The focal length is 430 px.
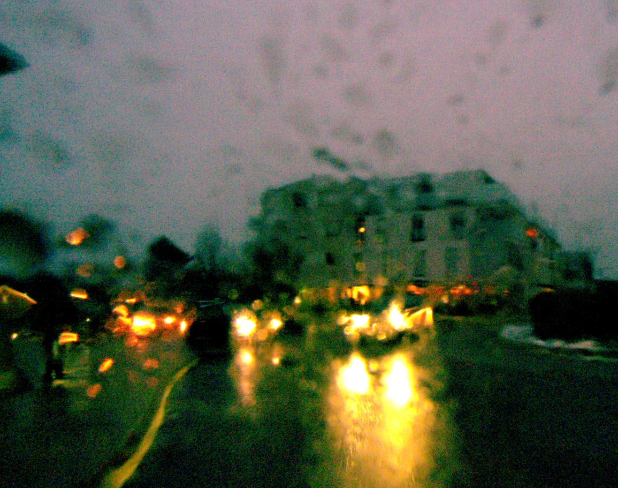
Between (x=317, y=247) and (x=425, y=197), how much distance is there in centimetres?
1202

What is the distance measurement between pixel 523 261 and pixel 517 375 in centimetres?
3021

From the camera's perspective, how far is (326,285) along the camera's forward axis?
4221 centimetres

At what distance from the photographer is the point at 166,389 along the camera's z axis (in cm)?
819

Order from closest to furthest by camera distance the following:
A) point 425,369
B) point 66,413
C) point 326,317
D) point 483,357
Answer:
point 66,413, point 425,369, point 483,357, point 326,317

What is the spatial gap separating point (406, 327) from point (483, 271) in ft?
70.5

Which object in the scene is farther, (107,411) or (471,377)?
(471,377)

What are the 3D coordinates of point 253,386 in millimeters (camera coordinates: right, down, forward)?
(-1035, 2734, 8584)

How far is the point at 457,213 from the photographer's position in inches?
1358

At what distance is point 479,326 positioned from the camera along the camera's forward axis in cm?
2020

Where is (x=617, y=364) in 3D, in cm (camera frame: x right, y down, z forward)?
(623, 240, 731)

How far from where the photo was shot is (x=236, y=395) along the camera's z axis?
778 cm

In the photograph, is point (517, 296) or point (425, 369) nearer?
point (425, 369)

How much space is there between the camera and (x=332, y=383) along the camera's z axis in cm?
828

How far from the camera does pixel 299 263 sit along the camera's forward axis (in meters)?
38.7

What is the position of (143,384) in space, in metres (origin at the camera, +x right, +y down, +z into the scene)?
(-2.94, 2.61, 8.81)

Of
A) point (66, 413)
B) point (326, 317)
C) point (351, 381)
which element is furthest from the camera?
point (326, 317)

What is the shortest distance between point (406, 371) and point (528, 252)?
35148 mm

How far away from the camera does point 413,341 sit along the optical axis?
1490cm

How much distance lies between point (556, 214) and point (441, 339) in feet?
153

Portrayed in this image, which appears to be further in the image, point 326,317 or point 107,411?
point 326,317

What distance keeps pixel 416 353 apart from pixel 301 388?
5011mm

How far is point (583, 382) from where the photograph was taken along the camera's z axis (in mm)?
6215
